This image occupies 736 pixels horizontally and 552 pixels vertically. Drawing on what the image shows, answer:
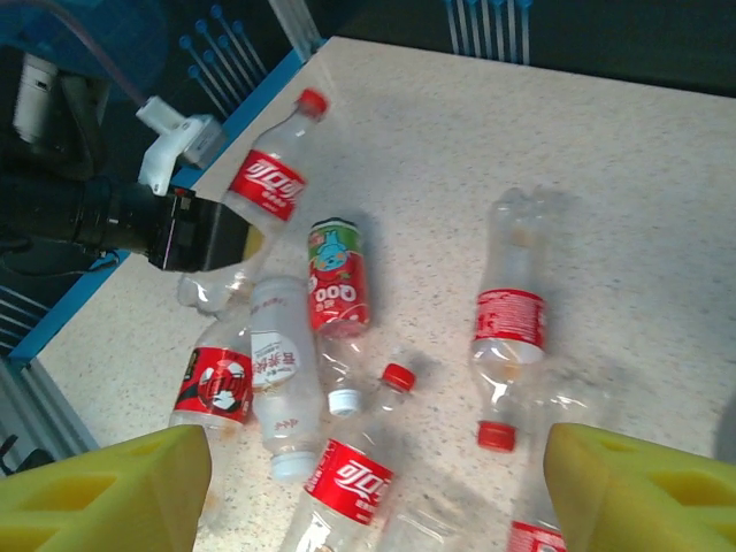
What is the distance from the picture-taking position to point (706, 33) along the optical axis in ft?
1.47

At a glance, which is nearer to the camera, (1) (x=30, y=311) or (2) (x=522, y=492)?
(2) (x=522, y=492)

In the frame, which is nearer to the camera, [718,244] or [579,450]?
[579,450]

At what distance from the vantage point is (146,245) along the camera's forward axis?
356mm

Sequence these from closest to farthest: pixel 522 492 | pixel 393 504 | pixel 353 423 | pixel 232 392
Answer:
pixel 522 492 < pixel 393 504 < pixel 353 423 < pixel 232 392

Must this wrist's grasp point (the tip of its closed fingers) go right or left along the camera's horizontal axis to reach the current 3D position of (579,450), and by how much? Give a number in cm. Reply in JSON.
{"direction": "right", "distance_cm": 3.6}

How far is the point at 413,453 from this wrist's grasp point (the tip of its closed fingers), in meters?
0.33

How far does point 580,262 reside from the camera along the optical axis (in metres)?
0.44

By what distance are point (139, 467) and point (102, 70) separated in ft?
2.35

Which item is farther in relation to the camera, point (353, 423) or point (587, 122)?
point (587, 122)

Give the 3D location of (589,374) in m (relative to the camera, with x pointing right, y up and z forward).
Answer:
(0.189, -0.081, 0.386)

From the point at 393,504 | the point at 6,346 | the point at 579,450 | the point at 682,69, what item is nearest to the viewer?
the point at 579,450

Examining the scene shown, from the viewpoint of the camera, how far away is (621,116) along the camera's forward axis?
50.7cm

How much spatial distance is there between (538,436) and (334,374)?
0.20m

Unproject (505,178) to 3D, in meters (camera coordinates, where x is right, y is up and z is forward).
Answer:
(0.156, 0.117, 0.518)

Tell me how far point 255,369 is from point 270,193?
16.7 cm

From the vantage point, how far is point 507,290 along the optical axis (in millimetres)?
383

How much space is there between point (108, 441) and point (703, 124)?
74.4cm

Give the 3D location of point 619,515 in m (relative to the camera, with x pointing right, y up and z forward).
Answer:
(0.038, -0.036, 0.068)

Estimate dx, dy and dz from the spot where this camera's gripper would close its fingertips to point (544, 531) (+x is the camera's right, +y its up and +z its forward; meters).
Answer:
(0.114, -0.131, 0.200)

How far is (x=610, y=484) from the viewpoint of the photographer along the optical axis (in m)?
0.07

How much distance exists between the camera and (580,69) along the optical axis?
55.9cm

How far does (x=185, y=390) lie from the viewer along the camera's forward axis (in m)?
0.44

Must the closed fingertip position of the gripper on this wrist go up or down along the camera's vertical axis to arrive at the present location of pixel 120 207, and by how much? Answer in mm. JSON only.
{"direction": "up", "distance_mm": 88}

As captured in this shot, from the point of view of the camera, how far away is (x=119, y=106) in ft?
2.14

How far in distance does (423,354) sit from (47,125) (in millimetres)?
349

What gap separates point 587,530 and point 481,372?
0.30 meters
